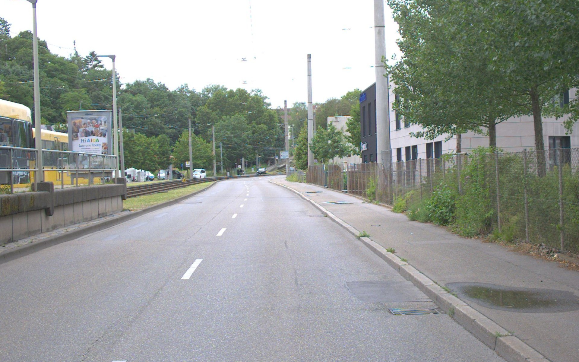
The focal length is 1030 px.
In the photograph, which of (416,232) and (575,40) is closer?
(575,40)

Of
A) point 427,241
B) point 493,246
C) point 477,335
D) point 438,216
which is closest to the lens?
point 477,335

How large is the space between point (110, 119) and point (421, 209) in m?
11.7

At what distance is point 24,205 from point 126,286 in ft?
21.1

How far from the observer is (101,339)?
9080 mm

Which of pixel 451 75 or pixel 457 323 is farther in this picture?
pixel 451 75

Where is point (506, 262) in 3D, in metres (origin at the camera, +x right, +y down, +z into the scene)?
(3.17, 1.23, 14.99)

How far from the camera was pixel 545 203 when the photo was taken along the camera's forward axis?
16.4m

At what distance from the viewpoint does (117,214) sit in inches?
1201

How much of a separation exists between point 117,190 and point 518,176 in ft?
47.9

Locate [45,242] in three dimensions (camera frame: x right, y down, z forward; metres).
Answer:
(-4.49, 1.20, 19.13)

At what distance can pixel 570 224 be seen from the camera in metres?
15.0

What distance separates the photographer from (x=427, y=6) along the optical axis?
28.3m

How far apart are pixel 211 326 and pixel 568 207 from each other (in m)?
7.17

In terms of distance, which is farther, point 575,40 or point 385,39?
point 385,39

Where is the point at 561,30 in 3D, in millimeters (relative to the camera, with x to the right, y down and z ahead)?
(3644, -1939, 13777)

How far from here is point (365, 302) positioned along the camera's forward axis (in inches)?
465

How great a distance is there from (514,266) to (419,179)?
54.6 ft

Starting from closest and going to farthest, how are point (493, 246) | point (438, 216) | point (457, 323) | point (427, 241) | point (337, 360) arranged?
point (337, 360), point (457, 323), point (493, 246), point (427, 241), point (438, 216)

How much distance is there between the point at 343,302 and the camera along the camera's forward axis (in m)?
11.8

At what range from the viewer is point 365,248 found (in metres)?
19.6

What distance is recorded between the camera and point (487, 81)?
73.0ft

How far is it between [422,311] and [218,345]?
3231 mm
